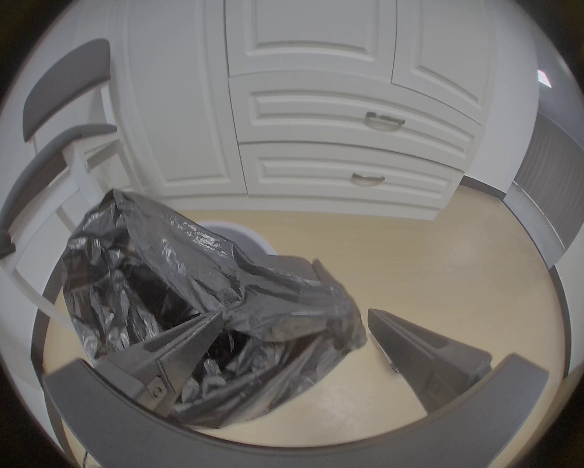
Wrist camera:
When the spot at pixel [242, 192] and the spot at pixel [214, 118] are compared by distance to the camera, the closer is the spot at pixel [214, 118].
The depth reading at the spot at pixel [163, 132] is 361 mm.
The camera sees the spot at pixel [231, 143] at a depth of 406 mm.
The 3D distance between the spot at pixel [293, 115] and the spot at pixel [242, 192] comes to 305 mm.
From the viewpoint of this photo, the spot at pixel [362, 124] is 340 mm away.
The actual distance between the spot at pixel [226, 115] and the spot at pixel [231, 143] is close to 85 mm.
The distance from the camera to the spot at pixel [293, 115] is 342 mm.
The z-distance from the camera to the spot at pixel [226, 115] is 343 mm.
